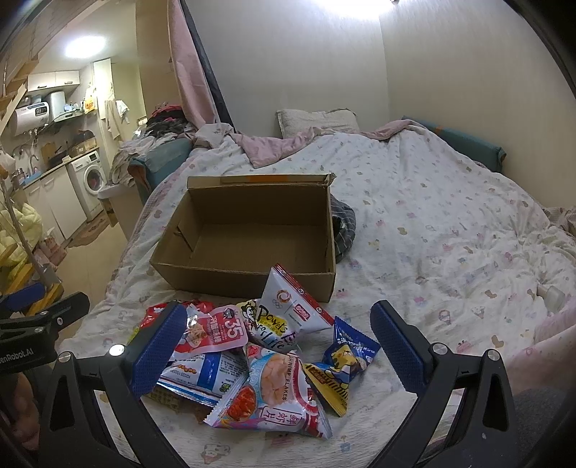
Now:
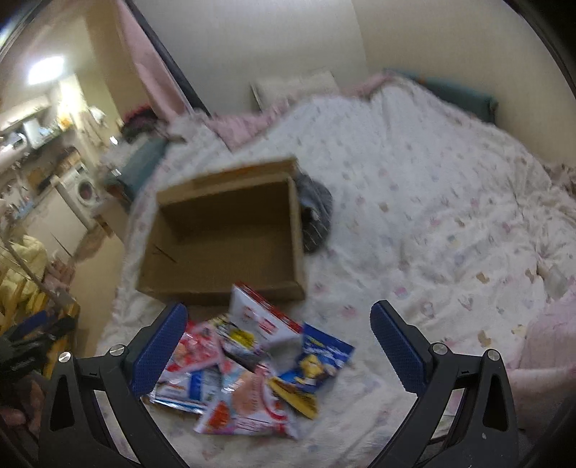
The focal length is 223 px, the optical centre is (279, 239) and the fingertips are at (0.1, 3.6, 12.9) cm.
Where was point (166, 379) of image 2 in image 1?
[175, 360]
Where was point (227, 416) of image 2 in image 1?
[253, 405]
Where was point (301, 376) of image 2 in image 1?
[335, 366]
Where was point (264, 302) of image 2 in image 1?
[299, 288]
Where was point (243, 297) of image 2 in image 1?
[278, 279]
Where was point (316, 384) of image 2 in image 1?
[350, 374]
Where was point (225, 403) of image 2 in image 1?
[252, 388]
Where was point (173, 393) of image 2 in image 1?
[181, 377]
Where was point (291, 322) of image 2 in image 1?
[323, 313]
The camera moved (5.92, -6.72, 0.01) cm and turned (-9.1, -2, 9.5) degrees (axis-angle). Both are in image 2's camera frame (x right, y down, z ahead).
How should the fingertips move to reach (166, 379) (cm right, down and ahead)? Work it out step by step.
In image 1: (175, 360)
Lens distortion: too large to triangulate
Estimated depth ≈ 21.9 cm
Right of the camera ≈ -14.6 cm
Down from the camera ≈ 18.2 cm
From the fingertips = (right, down, depth) - fingertips = (-14.6, 18.2, 21.9) - (0.1, 3.6, 12.9) = (-14.7, 14.6, 9.0) cm
If I closed now, would that point be between the fingertips? no
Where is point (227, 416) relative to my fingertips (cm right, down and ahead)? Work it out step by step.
In image 1: (253, 405)
Lens distortion: too large to triangulate
Estimated depth ≈ 17.7 cm
Right of the camera ≈ -5.5 cm
Down from the camera ≈ 18.9 cm
From the fingertips = (right, down, depth) - fingertips = (-5.5, 18.9, 17.7) - (0.1, 3.6, 12.9) = (-5.6, 15.3, 4.8) cm
If I closed now, would that point be between the fingertips? no
